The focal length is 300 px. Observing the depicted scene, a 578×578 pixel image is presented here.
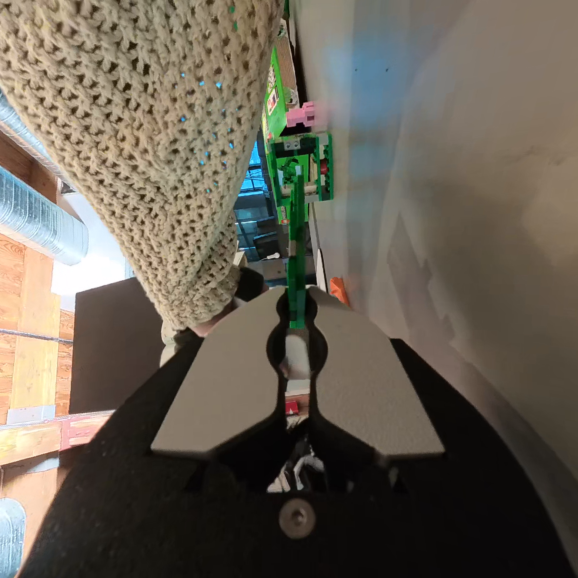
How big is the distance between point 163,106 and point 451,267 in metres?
0.13

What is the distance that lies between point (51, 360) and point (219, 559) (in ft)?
11.95

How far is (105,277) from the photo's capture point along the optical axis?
3.05m

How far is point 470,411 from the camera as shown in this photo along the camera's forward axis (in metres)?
0.07

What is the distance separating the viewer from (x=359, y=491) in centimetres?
5.3

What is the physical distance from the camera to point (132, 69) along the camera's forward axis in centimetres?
11.7

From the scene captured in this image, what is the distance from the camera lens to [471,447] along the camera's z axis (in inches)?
2.41

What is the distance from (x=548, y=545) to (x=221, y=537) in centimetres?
5.4

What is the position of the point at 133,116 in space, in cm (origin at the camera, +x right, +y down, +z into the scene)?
(-6.3, -6.9, 12.8)

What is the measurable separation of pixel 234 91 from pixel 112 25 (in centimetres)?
4.2

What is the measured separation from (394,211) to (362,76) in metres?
0.09

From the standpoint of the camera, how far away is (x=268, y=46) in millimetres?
118

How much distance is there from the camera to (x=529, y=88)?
6.6cm

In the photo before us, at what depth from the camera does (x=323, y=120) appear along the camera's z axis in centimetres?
35.3

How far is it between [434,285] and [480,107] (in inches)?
2.32

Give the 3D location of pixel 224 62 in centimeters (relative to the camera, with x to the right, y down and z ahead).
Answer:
(-2.3, -8.2, 11.7)

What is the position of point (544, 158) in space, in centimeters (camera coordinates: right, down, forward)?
(5.4, -2.7, 6.4)

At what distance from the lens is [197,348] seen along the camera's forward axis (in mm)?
90
